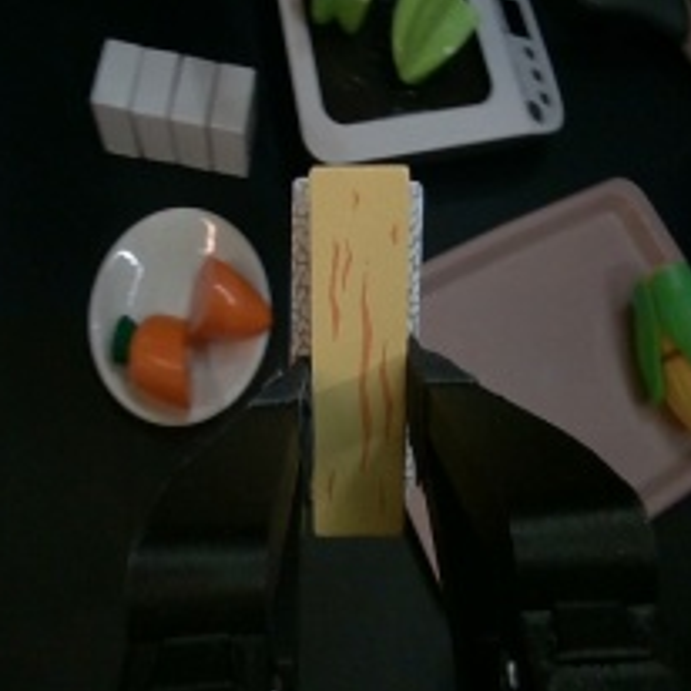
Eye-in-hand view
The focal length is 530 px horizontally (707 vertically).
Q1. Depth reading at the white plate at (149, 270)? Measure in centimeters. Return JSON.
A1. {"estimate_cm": 28.2}

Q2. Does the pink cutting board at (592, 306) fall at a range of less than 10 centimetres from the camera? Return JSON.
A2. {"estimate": false}

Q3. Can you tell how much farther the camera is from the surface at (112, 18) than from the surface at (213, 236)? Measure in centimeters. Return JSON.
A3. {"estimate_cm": 5.3}

